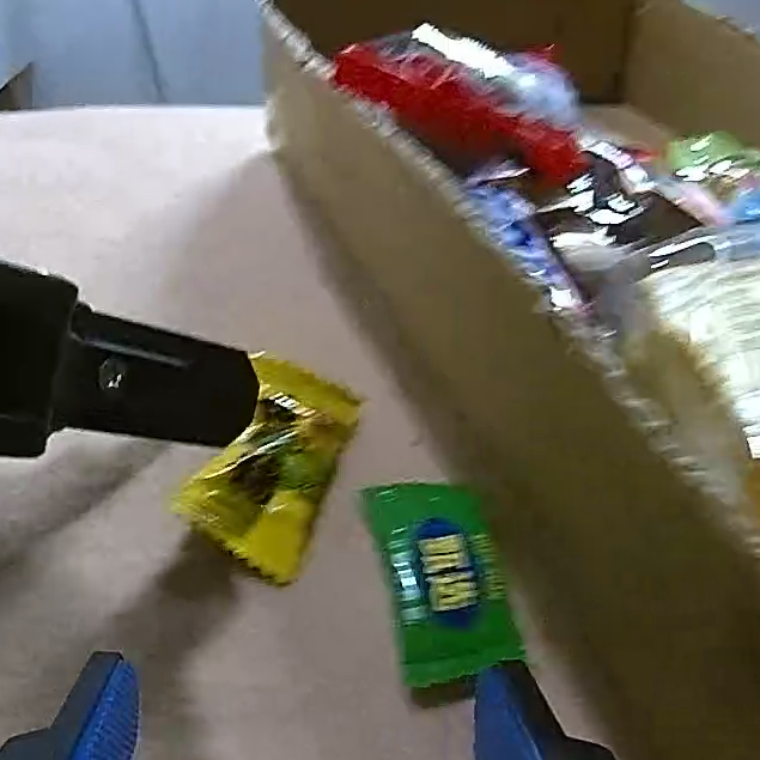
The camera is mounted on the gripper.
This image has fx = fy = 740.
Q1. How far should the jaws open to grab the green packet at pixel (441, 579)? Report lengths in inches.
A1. 0.9 in

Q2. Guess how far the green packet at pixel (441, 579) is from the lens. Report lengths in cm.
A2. 14.0 cm

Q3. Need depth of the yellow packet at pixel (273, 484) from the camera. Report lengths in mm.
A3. 152 mm

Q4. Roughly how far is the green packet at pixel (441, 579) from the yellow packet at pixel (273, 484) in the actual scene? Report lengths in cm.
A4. 3.9 cm

